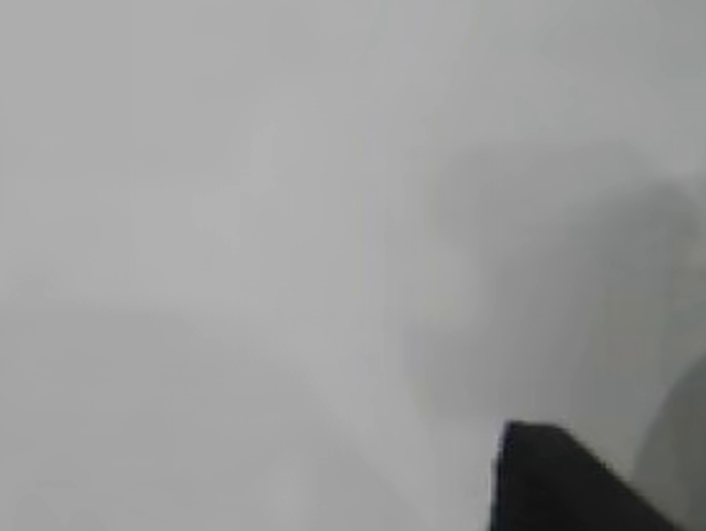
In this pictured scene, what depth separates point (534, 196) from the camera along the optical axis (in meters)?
0.385

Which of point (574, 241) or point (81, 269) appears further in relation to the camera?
point (574, 241)

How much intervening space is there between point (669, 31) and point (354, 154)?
163 mm

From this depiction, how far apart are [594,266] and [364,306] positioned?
90 mm

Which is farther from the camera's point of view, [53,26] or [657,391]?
[657,391]

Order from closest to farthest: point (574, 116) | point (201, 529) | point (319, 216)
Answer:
point (201, 529) → point (319, 216) → point (574, 116)

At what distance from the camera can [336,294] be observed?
1.078 ft

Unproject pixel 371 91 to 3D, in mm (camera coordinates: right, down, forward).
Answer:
(6, -51, 363)

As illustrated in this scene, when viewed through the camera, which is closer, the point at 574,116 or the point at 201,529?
the point at 201,529

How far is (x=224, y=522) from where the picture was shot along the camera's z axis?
0.940ft

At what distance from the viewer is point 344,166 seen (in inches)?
13.63

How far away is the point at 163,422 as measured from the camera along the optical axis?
286mm

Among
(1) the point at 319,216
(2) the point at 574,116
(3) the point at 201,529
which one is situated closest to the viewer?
(3) the point at 201,529

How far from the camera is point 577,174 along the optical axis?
1.312ft

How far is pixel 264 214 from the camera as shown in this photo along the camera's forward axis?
1.063 ft

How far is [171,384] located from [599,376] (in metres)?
0.139

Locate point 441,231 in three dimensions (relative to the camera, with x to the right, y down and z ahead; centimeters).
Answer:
(2.6, -1.0, 35.9)

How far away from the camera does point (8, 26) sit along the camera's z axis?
0.299 metres

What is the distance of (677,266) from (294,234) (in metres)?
0.143

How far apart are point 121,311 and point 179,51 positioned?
0.078 metres

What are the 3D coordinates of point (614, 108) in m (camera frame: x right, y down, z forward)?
(0.086, -0.052, 0.423)

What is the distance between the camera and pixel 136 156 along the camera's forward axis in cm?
30.8

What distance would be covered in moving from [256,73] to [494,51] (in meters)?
0.094
